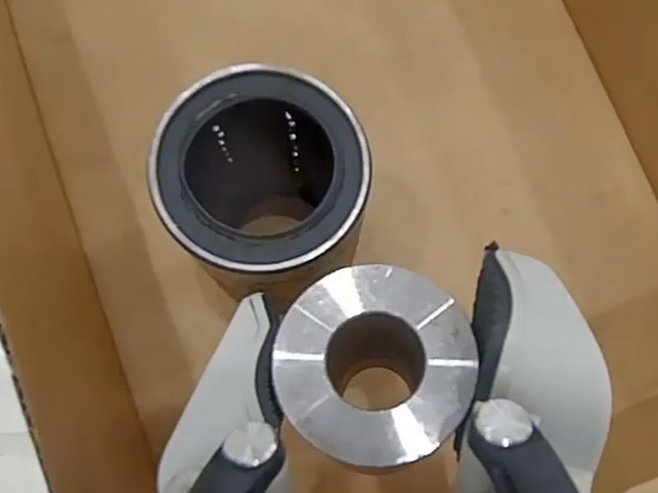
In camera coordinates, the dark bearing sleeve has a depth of 12.8 cm.
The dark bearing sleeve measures 5.0 cm across.
